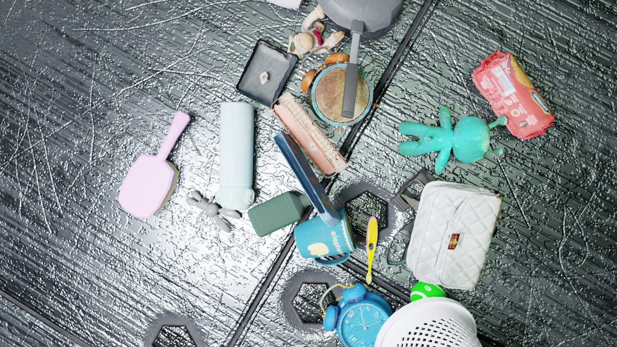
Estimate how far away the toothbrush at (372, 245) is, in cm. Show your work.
Edges: (373, 216), (368, 284)
True size parallel to the image plane ≈ 13.5 cm
Size in the image = √((373 − 368)² + (284 − 216)²) = 68 px
Focal length ≈ 440 px
Depth = focal length × true size ÷ size in the image = 440 × 13.5 ÷ 68 = 87.4 cm
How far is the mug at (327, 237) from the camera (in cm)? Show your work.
Edges: (296, 247), (351, 229)
True size parallel to the image plane ≈ 11.1 cm
Size in the image = √((351 − 296)² + (247 − 229)²) = 58 px
Depth = focal length × true size ÷ size in the image = 440 × 11.1 ÷ 58 = 84.2 cm
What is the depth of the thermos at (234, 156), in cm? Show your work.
Edges: (238, 102), (236, 210)
True size parallel to the image plane ≈ 21.2 cm
Size in the image = √((238 − 236)² + (210 − 102)²) = 108 px
Depth = focal length × true size ÷ size in the image = 440 × 21.2 ÷ 108 = 86.4 cm
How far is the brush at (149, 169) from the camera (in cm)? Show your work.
Edges: (188, 114), (132, 215)
True size parallel to the image plane ≈ 23.3 cm
Size in the image = √((188 − 132)² + (215 − 114)²) = 115 px
Depth = focal length × true size ÷ size in the image = 440 × 23.3 ÷ 115 = 89.1 cm
